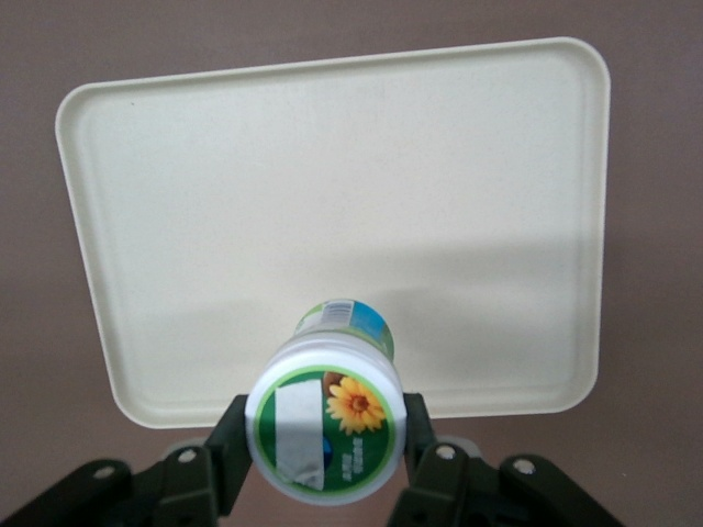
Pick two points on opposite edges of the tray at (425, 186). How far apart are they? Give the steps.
Real size ≈ 39.1 cm
Edges: (86, 269), (603, 220)
Apparent size = √((603 - 86)² + (269 - 220)²) = 519 px
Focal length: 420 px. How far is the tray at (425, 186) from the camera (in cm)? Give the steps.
Distance from the camera = focal length × real size / apparent size = 420 × 39.1 / 519 = 31.6 cm
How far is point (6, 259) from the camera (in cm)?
33.7
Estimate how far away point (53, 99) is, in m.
0.309
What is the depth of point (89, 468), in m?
0.099
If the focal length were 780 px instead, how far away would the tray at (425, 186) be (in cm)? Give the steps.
Distance from the camera = focal length × real size / apparent size = 780 × 39.1 / 519 = 58.8 cm
